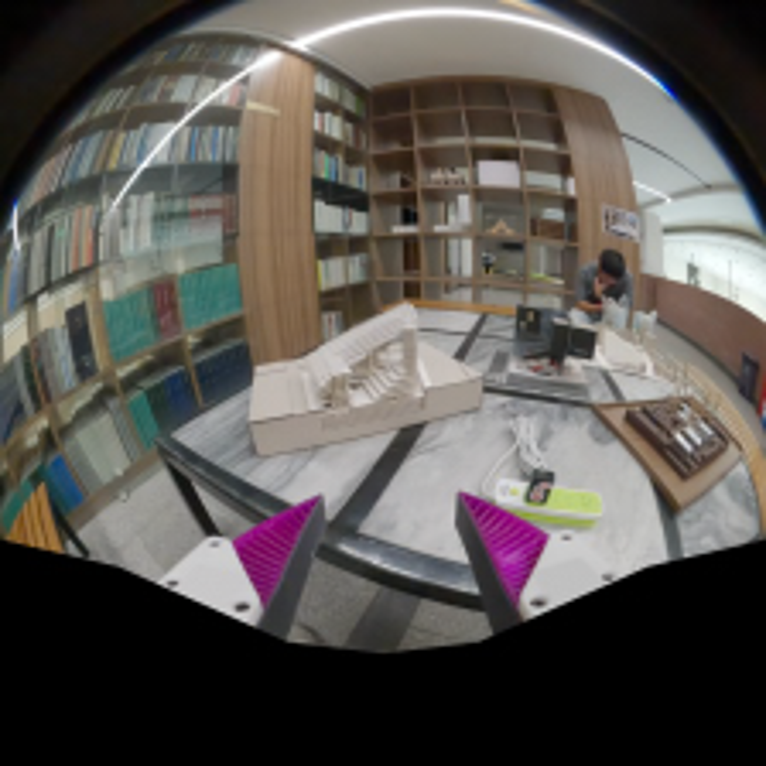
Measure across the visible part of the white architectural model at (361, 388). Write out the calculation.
Physical size ≈ 23.0 cm
Opposite edges: (348, 333), (373, 432)
Size in the image = sqrt((373 - 348)^2 + (432 - 333)^2) = 102 px
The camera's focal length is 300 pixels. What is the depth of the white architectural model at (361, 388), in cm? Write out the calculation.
Depth = focal length * physical size / size in the image = 300 * 23.0 / 102 = 67.6 cm
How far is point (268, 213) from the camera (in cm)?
171.9
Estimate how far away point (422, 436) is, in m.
0.646
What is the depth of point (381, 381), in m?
0.662
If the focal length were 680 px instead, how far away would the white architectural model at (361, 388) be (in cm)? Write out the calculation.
Depth = focal length * physical size / size in the image = 680 * 23.0 / 102 = 153.3 cm
